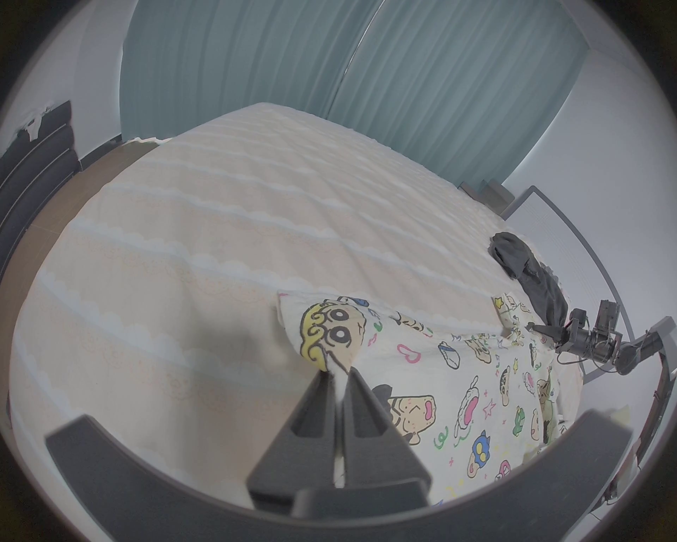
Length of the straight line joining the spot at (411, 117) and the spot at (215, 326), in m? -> I get 1.471 metres.
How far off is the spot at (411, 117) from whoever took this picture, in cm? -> Around 94.5 centimetres.
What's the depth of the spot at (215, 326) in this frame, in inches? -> I'd say 4.4 inches.
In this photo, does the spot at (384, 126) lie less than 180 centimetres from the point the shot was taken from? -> yes
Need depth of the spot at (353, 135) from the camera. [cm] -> Approximately 70.2 centimetres.
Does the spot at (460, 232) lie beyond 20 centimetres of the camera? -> yes
